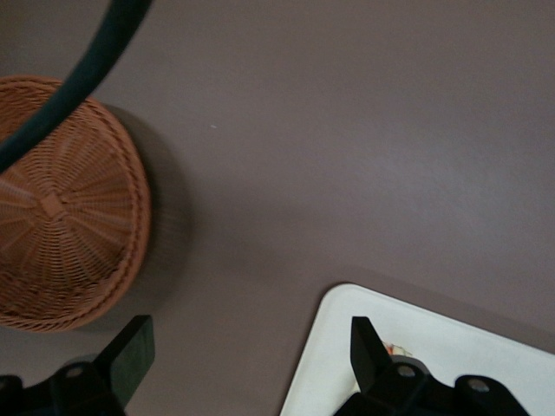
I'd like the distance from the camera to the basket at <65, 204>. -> 41.2 centimeters
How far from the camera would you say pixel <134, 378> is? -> 13.0 centimeters
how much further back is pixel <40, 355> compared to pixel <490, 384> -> 36.1 centimeters
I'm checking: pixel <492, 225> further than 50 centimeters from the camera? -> no
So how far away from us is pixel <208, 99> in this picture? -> 39.7 centimeters
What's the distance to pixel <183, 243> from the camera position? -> 41.6 centimeters
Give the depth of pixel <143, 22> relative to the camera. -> 40.0 centimeters
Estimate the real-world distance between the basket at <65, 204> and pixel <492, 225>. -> 50.3 centimeters
